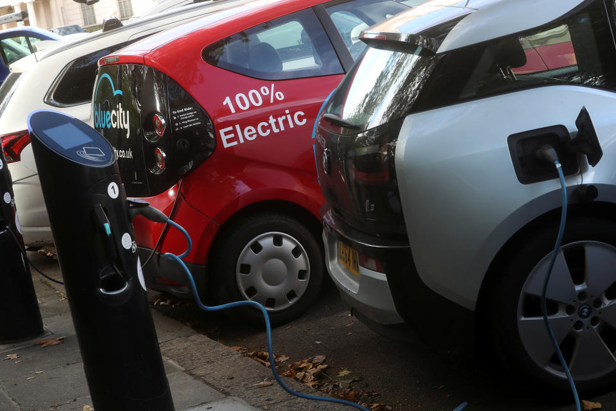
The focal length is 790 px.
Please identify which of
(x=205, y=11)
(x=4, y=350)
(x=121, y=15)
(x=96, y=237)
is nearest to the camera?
(x=96, y=237)

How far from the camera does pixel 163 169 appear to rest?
4.36 metres

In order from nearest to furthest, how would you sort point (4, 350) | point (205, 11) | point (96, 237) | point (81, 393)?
point (96, 237)
point (81, 393)
point (4, 350)
point (205, 11)

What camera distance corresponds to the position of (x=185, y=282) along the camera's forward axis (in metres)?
4.40

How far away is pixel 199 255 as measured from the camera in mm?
4391

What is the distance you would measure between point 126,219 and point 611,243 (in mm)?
1902

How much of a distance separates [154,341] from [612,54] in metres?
2.16

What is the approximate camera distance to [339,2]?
4.88 meters

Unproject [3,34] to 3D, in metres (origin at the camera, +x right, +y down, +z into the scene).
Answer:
(-4.39, -2.46, 11.35)

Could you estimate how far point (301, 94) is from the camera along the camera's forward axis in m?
4.55

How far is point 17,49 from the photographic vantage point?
1172cm

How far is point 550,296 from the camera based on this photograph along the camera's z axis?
10.3ft

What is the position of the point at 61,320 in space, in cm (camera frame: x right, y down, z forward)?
(-166, 78, 530)

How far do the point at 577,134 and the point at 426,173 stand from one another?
1.96ft

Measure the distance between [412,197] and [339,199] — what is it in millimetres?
587

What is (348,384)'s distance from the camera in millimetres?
3818

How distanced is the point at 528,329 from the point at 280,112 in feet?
6.43

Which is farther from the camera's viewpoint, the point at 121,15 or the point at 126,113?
the point at 121,15

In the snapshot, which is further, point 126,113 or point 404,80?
point 126,113

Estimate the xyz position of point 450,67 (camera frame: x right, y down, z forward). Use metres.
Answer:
(0.57, -0.55, 3.13)

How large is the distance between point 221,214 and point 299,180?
0.51 m

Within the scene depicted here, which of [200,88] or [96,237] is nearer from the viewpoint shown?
[96,237]

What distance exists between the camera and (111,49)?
21.4ft
